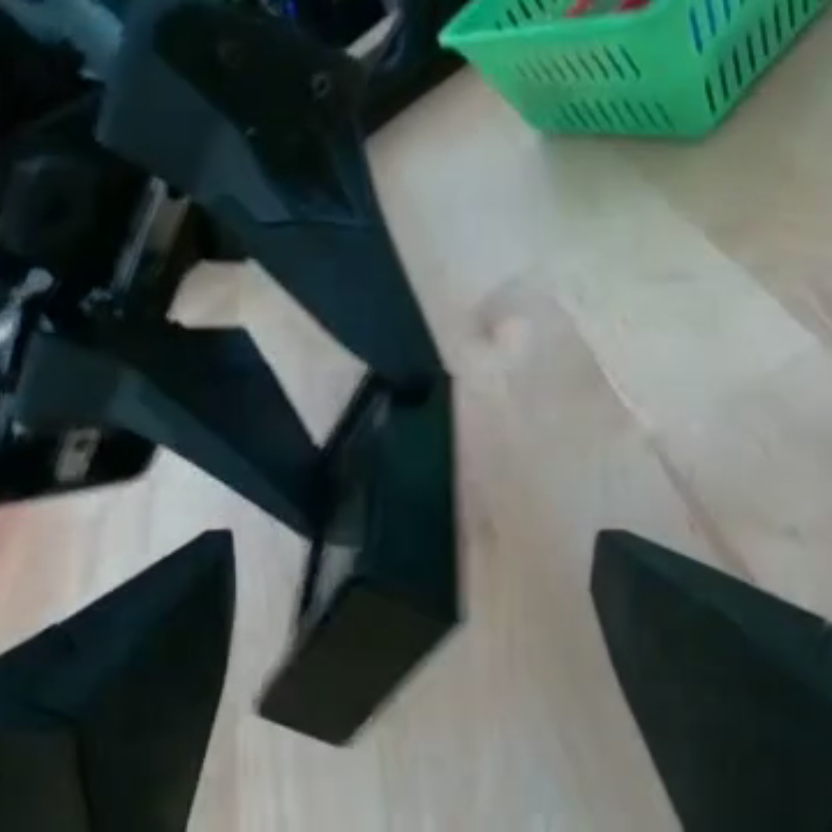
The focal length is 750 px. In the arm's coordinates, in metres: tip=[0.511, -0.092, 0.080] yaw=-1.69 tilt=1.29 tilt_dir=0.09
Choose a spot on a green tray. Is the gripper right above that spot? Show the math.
Green tray: at (625, 72)
Where the gripper would land: (410, 554)
Gap right in the image ≈ 0.077 m
Gap up in the image ≈ 0.190 m
Image right, in the arm's axes = (cos(yaw), sin(yaw)) = (cos(-1.69), sin(-1.69)) = (-0.119, -0.993)
Image up, in the arm's axes = (-sin(yaw), cos(yaw)) = (0.993, -0.119)
Move = gap right · image right + gap up · image up = 0.077 · (-0.119, -0.993) + 0.190 · (0.993, -0.119) = (0.180, -0.099) m
Target = tip + move = (0.511, -0.092) + (0.180, -0.099) = (0.691, -0.191) m
Distance to move = √(0.180² + (-0.099)²) = 0.205 m
Lined up (within 0.02 m)? 0.205 ≥ 0.02, so no
